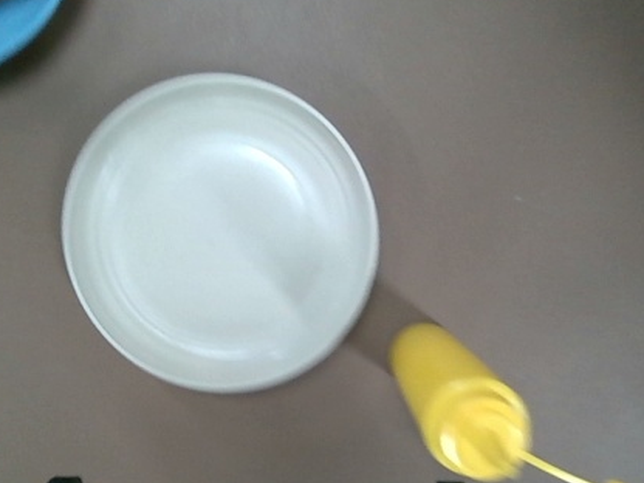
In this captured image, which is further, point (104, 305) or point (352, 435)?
point (352, 435)

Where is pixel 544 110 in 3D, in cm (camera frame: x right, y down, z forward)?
(14.6, -8.6, 40.2)

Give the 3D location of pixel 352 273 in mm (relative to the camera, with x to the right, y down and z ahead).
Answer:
(19, 21, 390)

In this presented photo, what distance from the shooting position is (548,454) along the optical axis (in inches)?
16.55

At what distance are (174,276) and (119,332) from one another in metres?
0.05

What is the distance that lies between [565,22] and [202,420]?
360 mm

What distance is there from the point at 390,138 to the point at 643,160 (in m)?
0.17

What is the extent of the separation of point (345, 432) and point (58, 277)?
22.6 cm

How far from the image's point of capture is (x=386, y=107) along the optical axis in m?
0.40

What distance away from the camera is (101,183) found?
381 mm

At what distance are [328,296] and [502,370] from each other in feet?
0.44

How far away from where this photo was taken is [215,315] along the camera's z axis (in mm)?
399

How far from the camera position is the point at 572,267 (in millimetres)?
411

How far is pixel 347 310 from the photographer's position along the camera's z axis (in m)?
0.39

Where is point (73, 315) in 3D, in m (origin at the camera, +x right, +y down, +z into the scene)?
(-0.171, 0.051, 0.403)

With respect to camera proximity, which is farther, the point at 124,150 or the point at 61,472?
the point at 61,472

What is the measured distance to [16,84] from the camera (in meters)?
0.39

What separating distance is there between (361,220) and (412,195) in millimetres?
44

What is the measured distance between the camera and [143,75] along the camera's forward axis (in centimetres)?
39.3

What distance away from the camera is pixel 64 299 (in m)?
0.40

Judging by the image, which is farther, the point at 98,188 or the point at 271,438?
the point at 271,438
